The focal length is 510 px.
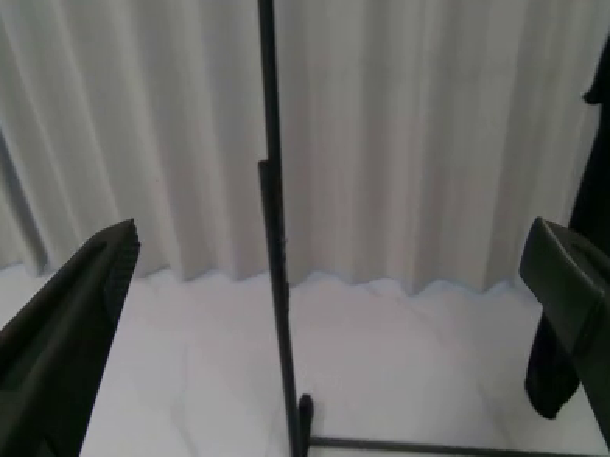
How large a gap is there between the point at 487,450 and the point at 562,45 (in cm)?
99.2

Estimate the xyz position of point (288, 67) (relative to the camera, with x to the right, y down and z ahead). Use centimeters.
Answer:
(-4.6, -44.0, 139.8)

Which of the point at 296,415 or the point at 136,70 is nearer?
the point at 296,415

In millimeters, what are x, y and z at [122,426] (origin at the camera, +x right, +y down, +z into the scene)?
(-456, 496, 1217)

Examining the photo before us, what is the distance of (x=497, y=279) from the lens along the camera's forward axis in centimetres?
163.6

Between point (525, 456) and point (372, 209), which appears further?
point (372, 209)

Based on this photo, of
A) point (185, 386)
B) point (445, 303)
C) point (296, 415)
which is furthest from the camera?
point (445, 303)

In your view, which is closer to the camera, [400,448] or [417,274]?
[400,448]

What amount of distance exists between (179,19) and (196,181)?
49.2 centimetres

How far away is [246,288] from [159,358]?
14.79 inches

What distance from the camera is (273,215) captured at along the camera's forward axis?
695 mm

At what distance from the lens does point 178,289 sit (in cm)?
167.0

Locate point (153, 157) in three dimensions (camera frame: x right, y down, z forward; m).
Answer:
(-0.467, -0.216, 1.544)

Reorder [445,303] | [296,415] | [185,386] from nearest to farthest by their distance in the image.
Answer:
[296,415] < [185,386] < [445,303]

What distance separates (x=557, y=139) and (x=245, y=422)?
112.2 centimetres

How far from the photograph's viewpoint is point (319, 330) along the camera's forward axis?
1508 millimetres

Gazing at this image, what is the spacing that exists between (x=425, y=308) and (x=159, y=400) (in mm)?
837

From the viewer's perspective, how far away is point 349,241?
65.04 inches

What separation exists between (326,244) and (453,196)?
44.9cm

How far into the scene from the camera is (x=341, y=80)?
4.609 ft

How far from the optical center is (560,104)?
135.0 cm

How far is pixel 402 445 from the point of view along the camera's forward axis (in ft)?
3.758

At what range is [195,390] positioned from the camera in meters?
1.309
